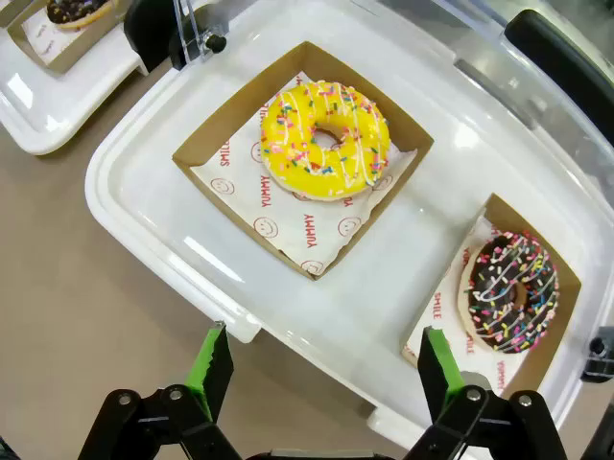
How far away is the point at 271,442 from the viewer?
232 mm

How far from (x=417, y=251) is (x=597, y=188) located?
0.239m

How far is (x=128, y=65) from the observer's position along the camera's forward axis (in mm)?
240

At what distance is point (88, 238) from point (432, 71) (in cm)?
33.7

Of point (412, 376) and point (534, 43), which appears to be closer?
point (534, 43)

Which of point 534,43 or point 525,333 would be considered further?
point 525,333

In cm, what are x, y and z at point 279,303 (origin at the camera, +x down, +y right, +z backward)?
(4.5, -2.0, -23.9)

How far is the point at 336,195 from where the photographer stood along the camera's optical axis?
0.235m

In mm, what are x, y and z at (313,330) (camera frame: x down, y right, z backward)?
(64, 4, -237)

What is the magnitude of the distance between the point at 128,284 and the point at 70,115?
151mm

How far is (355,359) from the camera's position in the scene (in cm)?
23.6

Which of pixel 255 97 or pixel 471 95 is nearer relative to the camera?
pixel 255 97

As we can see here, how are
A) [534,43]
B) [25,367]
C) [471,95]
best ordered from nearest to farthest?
[534,43] < [25,367] < [471,95]

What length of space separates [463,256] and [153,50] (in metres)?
0.306

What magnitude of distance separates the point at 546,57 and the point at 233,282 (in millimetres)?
220

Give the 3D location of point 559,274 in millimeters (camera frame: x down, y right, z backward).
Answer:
(32, 223, -250)

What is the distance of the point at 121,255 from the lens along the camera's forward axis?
9.50 inches

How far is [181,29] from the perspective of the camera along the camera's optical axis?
0.194 meters

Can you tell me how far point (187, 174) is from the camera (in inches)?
8.86

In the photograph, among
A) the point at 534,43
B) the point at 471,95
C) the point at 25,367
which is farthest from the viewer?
the point at 471,95

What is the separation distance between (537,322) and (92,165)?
1.176ft

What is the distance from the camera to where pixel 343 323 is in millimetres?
242

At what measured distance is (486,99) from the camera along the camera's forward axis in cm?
28.8
